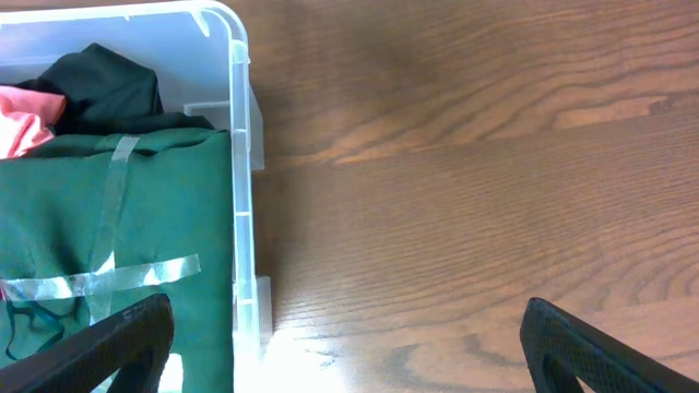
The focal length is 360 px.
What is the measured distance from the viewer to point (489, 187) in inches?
13.68

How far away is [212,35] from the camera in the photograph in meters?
0.249

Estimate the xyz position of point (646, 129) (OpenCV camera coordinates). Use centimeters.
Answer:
(30.3, -6.7, 35.5)

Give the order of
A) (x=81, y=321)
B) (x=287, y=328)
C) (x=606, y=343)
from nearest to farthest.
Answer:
1. (x=606, y=343)
2. (x=81, y=321)
3. (x=287, y=328)

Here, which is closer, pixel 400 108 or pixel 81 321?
pixel 81 321

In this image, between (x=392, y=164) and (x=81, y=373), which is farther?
(x=392, y=164)

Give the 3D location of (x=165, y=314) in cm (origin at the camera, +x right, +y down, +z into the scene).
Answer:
(-4.9, 3.2, 9.5)

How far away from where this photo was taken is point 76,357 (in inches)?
2.58

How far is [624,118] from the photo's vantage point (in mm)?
356

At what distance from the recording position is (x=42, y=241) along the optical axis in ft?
0.655

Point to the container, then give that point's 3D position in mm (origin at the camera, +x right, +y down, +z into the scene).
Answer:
(241, 163), at (-63, -19, 213)

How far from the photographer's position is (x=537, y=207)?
34.5 centimetres

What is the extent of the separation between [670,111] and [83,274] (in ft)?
1.712

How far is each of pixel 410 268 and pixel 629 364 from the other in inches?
11.09

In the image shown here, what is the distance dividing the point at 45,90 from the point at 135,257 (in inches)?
6.30

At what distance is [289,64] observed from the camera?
0.361m

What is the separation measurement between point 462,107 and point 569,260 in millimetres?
181

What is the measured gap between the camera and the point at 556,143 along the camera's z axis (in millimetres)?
353
